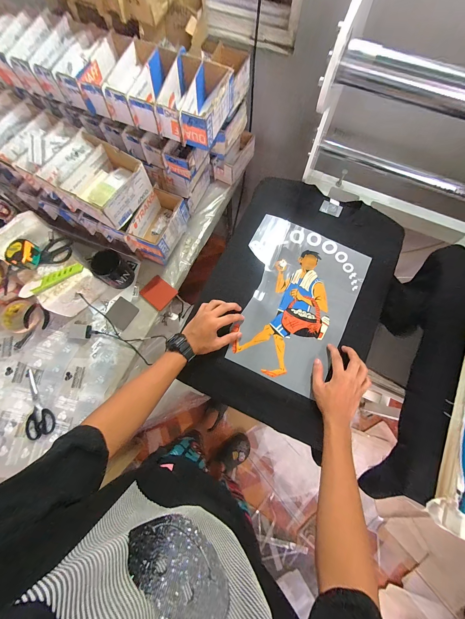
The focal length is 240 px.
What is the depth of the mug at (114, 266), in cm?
68.0
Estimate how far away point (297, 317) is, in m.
0.562
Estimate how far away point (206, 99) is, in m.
0.496
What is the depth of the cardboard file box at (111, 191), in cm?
58.5
